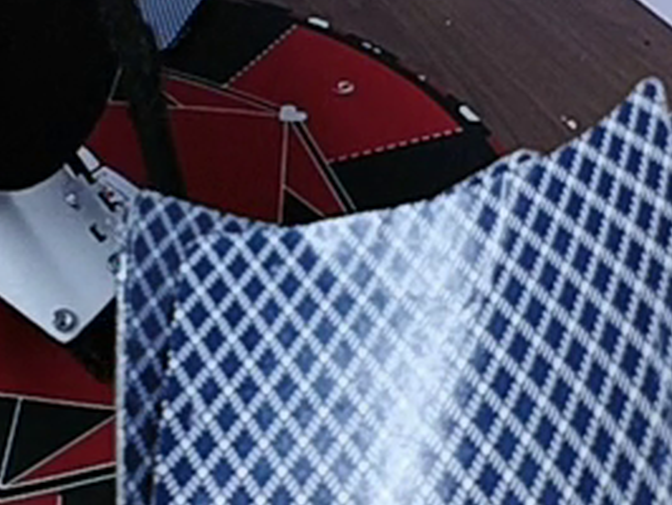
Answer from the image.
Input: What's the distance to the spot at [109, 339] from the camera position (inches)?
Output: The camera is 10.4 in from the spot at [109, 339].
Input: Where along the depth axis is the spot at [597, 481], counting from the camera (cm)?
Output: Estimated at 6.9 cm.
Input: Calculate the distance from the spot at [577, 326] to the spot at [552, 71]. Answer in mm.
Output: 508 mm
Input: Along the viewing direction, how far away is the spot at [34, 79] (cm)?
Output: Approximately 18.0 cm.
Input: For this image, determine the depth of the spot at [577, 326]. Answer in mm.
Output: The depth is 75 mm.
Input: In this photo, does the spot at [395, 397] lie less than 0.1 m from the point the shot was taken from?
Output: Yes
